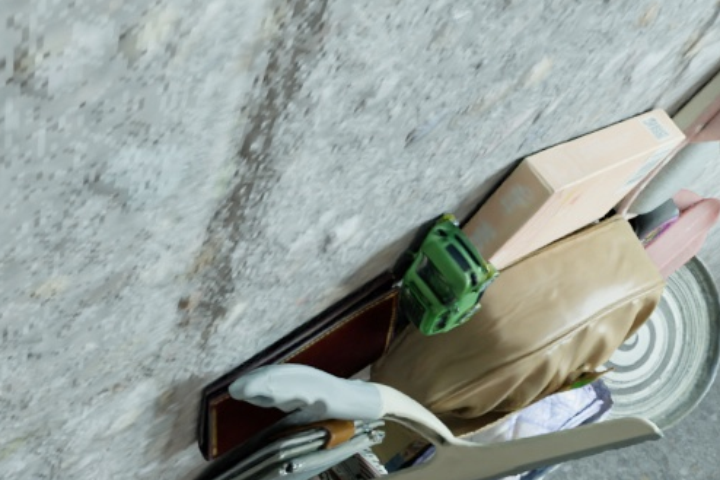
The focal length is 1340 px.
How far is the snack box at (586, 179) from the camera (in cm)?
77.8
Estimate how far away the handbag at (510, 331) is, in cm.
86.7
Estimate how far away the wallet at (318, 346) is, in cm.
73.0
